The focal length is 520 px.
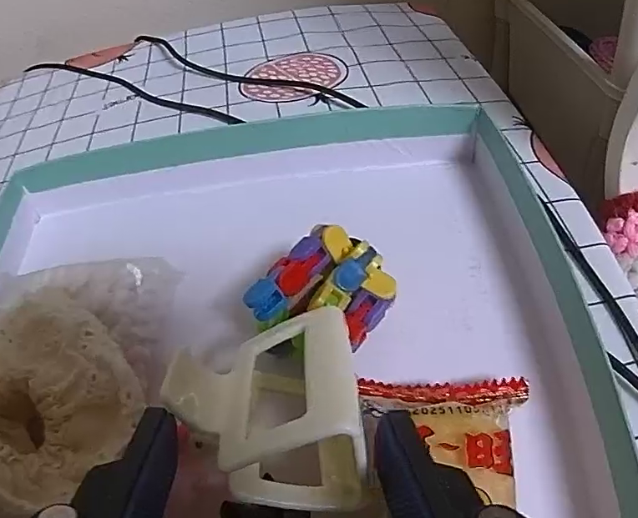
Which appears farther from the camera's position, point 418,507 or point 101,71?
point 101,71

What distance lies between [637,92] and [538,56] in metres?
0.217

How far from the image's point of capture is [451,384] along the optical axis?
167 millimetres

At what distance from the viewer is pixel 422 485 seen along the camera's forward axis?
0.089 meters

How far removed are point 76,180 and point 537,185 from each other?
22.6 cm

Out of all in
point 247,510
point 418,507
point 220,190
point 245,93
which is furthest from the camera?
point 245,93

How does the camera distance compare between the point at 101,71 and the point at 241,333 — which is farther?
the point at 101,71

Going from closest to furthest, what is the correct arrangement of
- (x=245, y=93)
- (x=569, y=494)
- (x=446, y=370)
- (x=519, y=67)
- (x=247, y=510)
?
(x=247, y=510) → (x=569, y=494) → (x=446, y=370) → (x=245, y=93) → (x=519, y=67)

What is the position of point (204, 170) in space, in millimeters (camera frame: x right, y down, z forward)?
(-53, -42, 234)

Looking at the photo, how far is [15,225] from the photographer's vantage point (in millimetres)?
219

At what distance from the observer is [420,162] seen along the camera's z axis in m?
0.238

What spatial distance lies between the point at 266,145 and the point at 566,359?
0.156 m

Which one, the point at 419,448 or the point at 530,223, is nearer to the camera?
the point at 419,448

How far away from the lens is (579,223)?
0.218 meters

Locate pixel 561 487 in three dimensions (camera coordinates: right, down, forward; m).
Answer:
(0.079, 0.071, 0.139)

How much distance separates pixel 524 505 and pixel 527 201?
0.363 feet

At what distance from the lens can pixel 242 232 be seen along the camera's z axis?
0.218 metres

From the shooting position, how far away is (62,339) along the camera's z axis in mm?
146

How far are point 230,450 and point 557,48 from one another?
1.182ft

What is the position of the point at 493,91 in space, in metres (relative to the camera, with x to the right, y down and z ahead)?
(0.110, -0.104, 0.295)

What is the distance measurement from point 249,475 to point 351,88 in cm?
24.8

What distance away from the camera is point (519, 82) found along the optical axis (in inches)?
17.42

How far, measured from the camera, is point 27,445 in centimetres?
13.0
